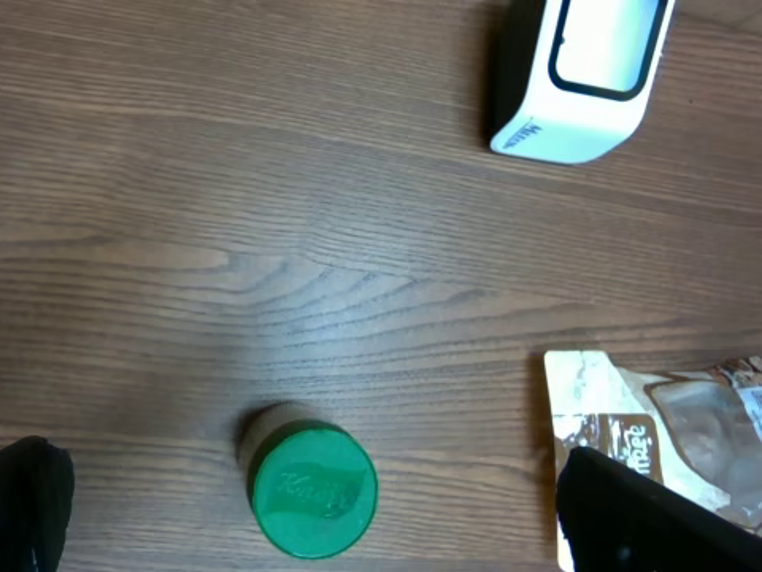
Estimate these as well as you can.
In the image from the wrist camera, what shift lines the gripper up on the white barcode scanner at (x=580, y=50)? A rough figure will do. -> 173 millimetres to the right and 65 millimetres up should do it.
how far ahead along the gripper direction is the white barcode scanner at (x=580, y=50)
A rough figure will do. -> 289 millimetres or so.
